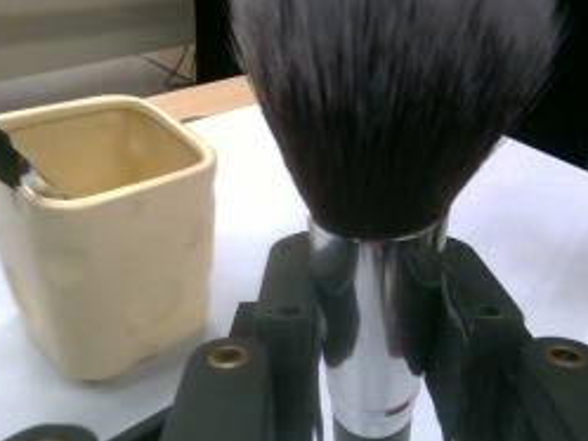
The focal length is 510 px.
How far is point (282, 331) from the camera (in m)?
0.076
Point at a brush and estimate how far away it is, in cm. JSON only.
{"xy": [397, 48], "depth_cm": 5.8}
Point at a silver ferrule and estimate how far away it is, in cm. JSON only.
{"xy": [376, 277], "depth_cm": 8.0}
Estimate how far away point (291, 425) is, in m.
0.079
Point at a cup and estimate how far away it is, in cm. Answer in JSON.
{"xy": [105, 248], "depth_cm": 19.7}
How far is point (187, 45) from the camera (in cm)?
190.5
